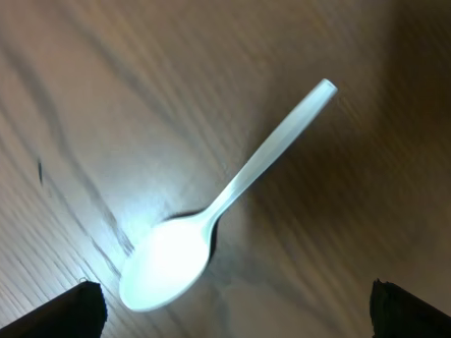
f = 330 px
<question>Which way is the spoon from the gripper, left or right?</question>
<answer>Compared with the jaws, the spoon is off to the left.</answer>
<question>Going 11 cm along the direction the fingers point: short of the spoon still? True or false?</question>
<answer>false</answer>
